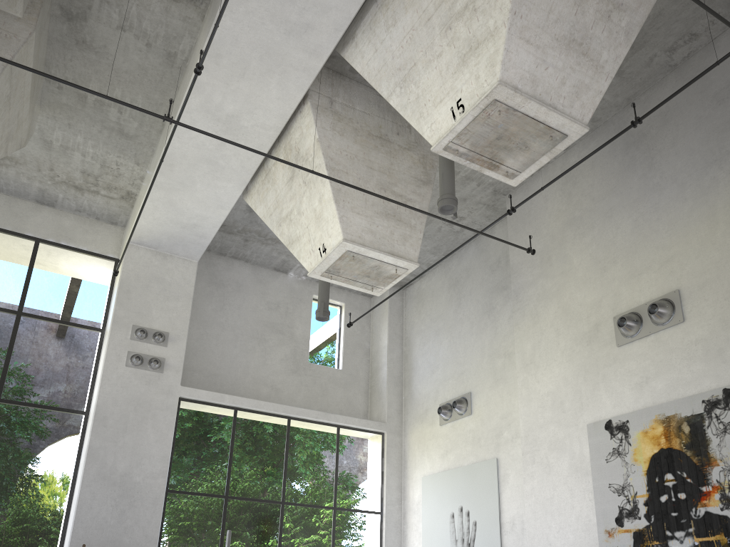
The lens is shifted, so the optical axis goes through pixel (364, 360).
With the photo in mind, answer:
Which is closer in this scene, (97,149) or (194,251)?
(97,149)

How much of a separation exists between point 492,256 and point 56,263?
2086cm

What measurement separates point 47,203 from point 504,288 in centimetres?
911

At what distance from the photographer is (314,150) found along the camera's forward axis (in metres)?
8.64

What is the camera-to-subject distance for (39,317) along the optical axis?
11.7m

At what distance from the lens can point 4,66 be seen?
6.86 meters

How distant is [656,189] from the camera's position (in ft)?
28.6

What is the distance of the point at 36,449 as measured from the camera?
1053 inches

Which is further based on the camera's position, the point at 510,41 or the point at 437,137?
the point at 437,137

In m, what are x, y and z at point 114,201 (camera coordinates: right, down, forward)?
(-4.90, -3.12, 12.24)

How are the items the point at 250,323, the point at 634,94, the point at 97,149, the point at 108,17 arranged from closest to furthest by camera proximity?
the point at 108,17
the point at 634,94
the point at 97,149
the point at 250,323

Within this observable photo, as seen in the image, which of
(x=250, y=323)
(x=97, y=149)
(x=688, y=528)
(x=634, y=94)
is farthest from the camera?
(x=250, y=323)

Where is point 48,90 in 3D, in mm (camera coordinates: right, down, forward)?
(-4845, -4138, 9574)

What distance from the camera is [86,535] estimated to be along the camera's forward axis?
10.3 m

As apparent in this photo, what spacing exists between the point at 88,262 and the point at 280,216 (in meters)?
20.6

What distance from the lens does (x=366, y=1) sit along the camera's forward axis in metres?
7.56

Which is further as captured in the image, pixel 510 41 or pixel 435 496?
pixel 435 496

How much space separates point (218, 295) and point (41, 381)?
61.1 feet

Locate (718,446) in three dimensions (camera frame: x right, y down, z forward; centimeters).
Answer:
(405, 99, 716)

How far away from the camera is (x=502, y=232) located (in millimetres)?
12338

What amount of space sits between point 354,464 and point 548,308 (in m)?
32.0

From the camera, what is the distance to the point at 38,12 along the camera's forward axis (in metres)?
7.26

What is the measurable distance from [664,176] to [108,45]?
794 cm
